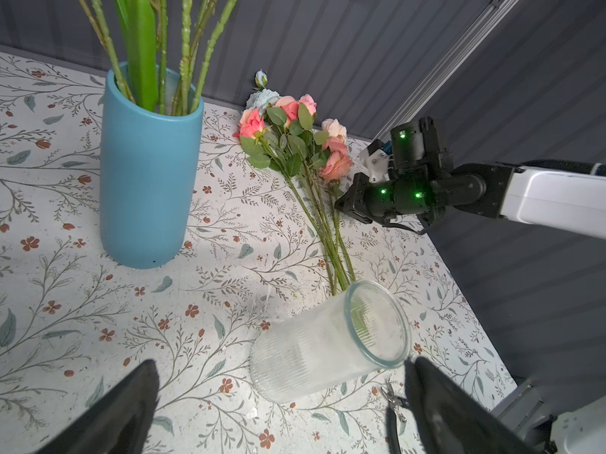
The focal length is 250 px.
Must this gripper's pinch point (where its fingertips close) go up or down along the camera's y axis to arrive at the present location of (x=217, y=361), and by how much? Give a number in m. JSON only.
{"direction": "down", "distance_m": 0.107}

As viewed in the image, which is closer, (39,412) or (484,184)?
(39,412)

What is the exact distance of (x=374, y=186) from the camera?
1.478 ft

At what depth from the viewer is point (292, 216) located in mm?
514

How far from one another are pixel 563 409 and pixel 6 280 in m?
0.969

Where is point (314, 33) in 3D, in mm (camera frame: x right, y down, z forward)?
(22, -404, 571)

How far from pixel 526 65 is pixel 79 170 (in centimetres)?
92.2

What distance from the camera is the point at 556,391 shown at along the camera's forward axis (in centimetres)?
58.4

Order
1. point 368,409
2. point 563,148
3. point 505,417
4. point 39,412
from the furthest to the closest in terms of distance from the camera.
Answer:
point 563,148, point 505,417, point 368,409, point 39,412

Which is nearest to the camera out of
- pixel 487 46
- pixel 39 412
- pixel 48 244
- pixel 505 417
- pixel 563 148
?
pixel 39 412

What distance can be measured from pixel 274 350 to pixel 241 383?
79 millimetres

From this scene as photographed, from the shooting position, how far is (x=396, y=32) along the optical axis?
0.638 m

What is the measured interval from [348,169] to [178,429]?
0.516m

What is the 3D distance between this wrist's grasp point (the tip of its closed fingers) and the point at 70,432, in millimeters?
61

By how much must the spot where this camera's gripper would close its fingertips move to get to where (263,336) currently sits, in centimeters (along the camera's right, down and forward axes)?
(-4.4, 8.1, 23.3)

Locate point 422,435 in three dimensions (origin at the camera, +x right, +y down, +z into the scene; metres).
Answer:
(0.039, 0.064, 0.087)

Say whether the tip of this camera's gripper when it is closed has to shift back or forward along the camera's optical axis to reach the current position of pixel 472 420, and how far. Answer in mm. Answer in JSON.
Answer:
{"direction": "back", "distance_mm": 26}

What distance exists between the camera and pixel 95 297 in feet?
0.911

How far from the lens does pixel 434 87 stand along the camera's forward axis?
0.794 metres

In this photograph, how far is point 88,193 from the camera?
0.331m

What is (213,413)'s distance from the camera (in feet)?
0.931

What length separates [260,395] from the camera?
1.043 feet

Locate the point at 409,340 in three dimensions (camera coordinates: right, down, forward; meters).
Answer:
(0.086, 0.087, 0.216)

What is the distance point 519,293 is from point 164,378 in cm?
74.9

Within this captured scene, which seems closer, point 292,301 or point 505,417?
point 292,301

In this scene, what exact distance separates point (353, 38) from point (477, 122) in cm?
38.7

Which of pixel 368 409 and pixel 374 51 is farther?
pixel 374 51
